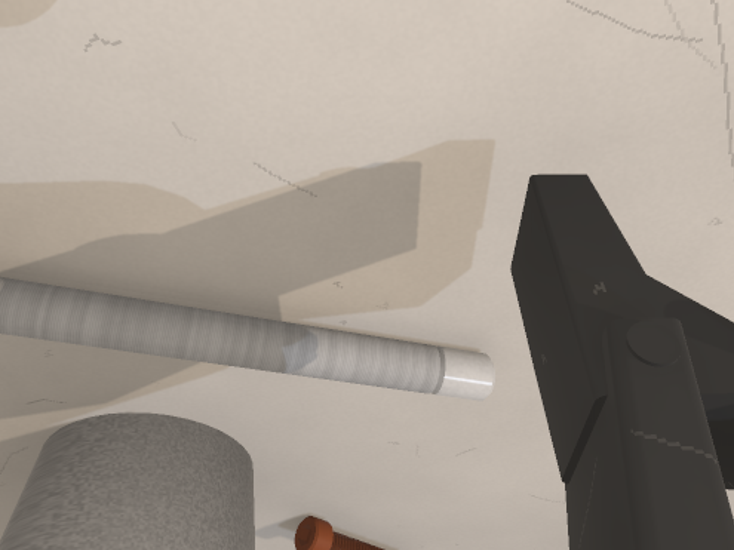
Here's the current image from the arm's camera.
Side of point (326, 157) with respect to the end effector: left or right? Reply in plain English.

Should be right.

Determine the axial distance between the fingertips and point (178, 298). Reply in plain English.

1.0 cm ahead.

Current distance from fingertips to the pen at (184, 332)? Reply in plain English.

The gap is 2.8 cm.

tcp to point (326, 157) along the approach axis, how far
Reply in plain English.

Close to 1.1 cm.

